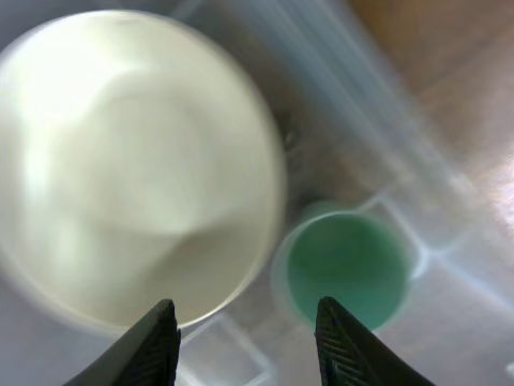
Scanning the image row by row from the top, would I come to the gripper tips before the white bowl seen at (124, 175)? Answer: No.
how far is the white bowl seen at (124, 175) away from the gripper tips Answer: Around 214mm, I'd say.
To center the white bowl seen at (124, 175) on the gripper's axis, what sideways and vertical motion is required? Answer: Go 100mm to the left and 37mm down.
